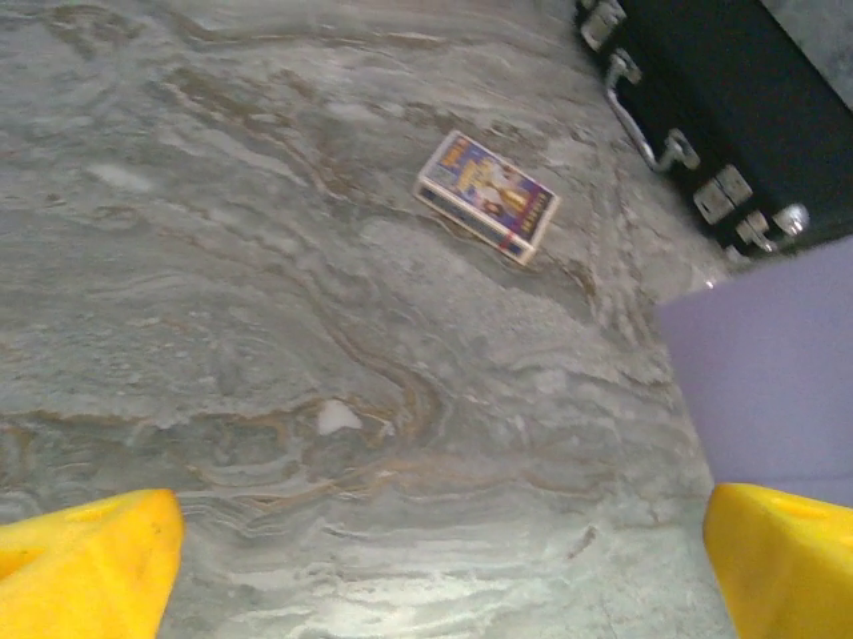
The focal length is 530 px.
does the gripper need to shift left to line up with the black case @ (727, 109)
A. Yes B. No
B
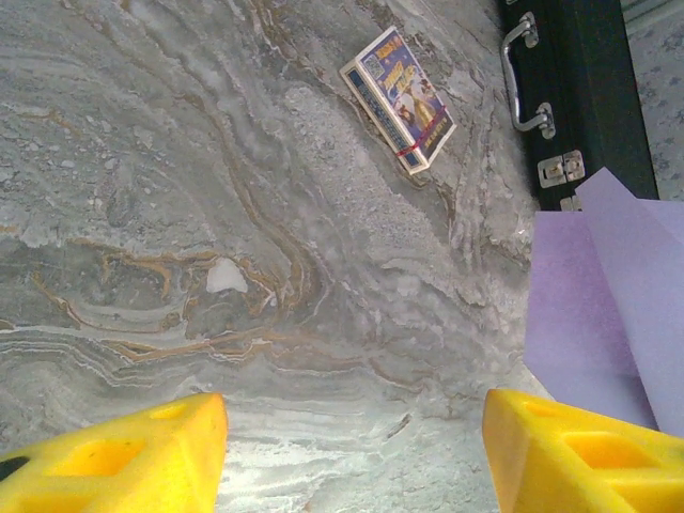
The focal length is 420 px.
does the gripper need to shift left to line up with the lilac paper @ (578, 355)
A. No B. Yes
A
